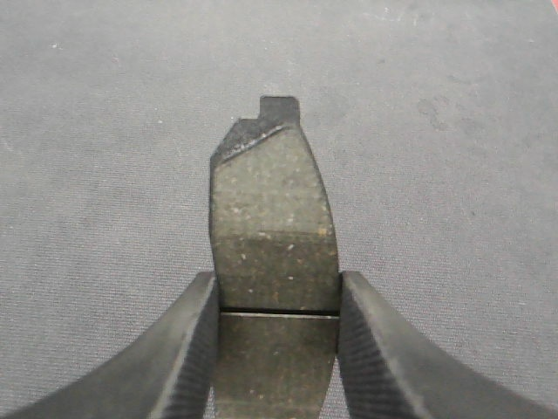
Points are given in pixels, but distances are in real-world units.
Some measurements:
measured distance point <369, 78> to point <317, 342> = 41.6 cm
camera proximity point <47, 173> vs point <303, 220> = Point <303, 220>
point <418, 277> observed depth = 34.6 cm
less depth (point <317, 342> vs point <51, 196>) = Point <317, 342>
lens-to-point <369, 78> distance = 48.7 cm
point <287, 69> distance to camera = 49.2 cm
